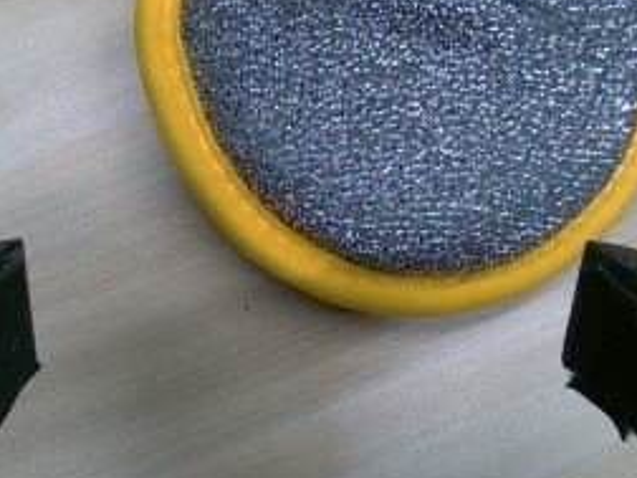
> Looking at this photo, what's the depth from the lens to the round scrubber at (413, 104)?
approximately 11.7 cm
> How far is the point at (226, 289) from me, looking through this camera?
approximately 12.8 cm
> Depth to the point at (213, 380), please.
approximately 12.5 cm
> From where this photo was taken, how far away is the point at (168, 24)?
approximately 11.0 cm
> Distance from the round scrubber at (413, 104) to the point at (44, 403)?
approximately 10.4 cm
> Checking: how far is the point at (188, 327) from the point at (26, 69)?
approximately 7.3 cm
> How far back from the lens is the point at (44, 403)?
approximately 11.7 cm
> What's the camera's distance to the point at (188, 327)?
approximately 12.5 cm
